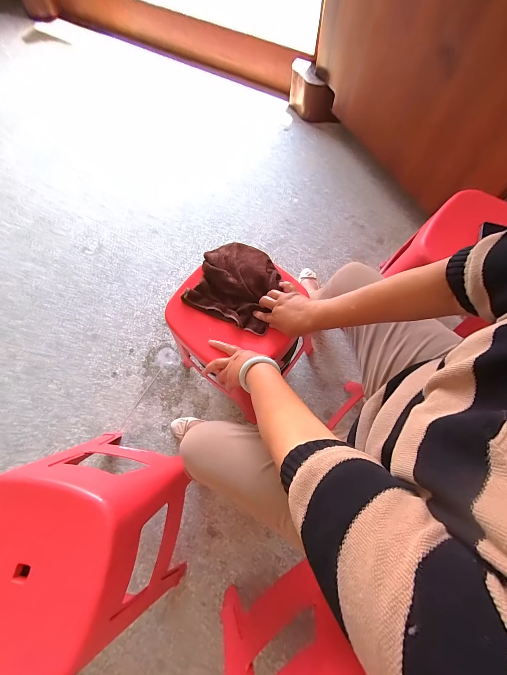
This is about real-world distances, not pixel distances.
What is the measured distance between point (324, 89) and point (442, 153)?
72.4 cm

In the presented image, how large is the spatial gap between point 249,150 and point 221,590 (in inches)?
73.89

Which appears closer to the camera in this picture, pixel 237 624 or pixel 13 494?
pixel 13 494

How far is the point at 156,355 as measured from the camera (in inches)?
42.59

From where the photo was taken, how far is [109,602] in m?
0.491

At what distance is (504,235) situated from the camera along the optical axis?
0.295m

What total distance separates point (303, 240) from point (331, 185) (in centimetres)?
33.8

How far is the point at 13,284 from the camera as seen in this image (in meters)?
1.206

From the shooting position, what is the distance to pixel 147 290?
1174mm

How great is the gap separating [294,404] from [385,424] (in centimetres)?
11.3

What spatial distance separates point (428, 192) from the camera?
3.808 ft

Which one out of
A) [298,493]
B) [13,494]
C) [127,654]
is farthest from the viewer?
[127,654]

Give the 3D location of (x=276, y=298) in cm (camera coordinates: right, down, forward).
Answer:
(4.8, -8.1, 58.0)

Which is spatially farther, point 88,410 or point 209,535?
point 88,410

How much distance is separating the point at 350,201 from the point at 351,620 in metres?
1.424

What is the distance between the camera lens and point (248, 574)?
33.46 inches

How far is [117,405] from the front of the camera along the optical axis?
3.362 ft

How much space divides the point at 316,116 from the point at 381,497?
5.790 ft

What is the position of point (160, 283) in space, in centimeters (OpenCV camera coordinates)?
(-40.0, -23.0, 118.1)

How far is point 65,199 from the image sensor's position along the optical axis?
1.353 m

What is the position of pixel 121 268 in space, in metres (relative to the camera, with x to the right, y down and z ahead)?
(-0.585, -0.305, 1.221)

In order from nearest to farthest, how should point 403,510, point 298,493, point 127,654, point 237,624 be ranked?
point 403,510 < point 298,493 < point 237,624 < point 127,654

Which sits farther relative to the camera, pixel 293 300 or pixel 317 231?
pixel 317 231
